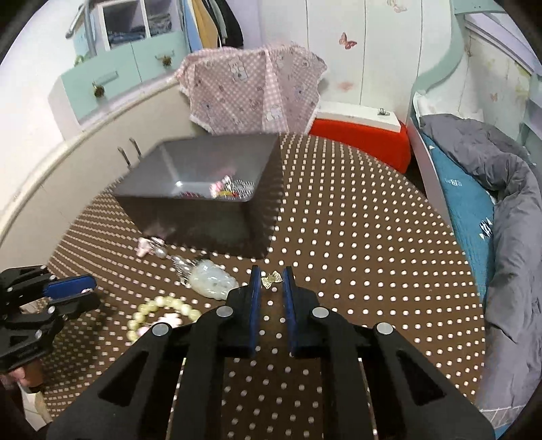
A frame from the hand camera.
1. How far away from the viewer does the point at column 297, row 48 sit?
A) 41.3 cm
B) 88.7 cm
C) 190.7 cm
B
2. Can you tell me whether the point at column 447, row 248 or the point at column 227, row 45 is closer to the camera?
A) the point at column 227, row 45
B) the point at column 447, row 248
B
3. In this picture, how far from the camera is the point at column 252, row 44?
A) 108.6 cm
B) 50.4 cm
A
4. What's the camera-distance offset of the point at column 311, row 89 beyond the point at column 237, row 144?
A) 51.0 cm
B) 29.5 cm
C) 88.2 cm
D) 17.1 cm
C
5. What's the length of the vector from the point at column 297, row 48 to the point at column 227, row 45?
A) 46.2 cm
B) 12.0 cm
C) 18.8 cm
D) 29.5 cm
A
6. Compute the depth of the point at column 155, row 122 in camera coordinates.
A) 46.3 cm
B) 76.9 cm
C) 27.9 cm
B
